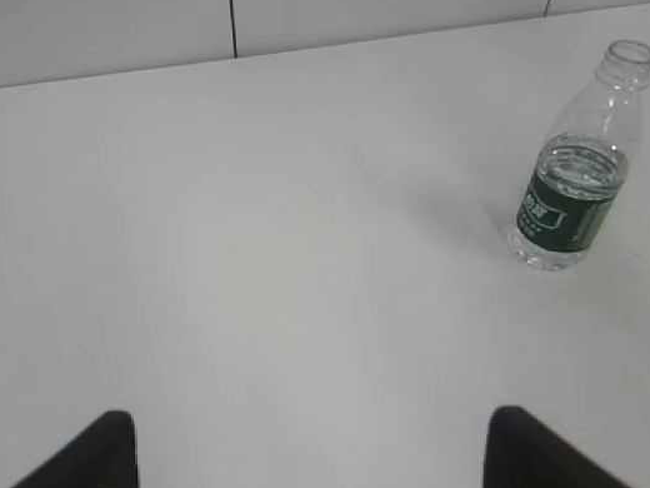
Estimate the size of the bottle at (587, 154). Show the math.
True size ≈ 17.2 cm
Opposite edges: (535, 267), (640, 42)
Size in the image = √((640 − 535)² + (267 − 42)²) = 248 px
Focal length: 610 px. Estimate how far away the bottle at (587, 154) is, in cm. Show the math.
Depth = focal length × true size / size in the image = 610 × 17.2 / 248 = 42.3 cm
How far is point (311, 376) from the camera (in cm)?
42.4
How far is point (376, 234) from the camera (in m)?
0.519
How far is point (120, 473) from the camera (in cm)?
10.9
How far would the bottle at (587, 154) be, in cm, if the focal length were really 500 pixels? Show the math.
Depth = focal length × true size / size in the image = 500 × 17.2 / 248 = 34.7 cm
